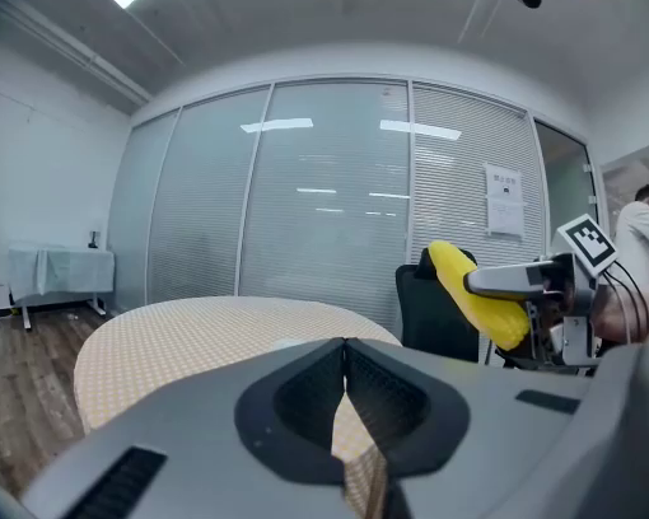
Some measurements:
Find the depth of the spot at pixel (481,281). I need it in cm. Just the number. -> 14.9
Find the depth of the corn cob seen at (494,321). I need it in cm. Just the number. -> 14.9
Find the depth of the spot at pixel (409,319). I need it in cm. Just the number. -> 90.9
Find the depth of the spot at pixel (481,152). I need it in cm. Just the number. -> 96.2
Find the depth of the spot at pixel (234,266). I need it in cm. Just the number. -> 127.0
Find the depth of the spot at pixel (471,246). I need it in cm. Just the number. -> 100.3
